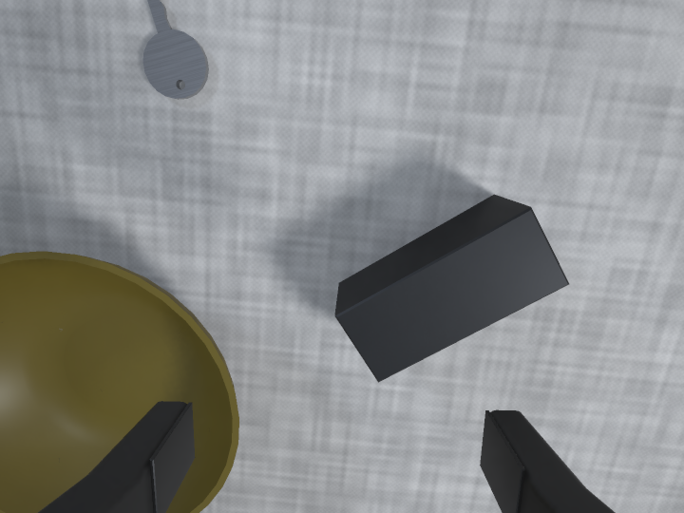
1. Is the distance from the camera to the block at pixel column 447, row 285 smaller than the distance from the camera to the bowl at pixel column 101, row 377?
Yep
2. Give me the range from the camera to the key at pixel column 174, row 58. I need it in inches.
6.8 in
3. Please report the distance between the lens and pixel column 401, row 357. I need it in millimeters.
162 mm
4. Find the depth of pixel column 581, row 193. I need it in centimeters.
18.4 cm
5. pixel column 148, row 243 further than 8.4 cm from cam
Yep
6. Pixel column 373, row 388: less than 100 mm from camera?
Nope
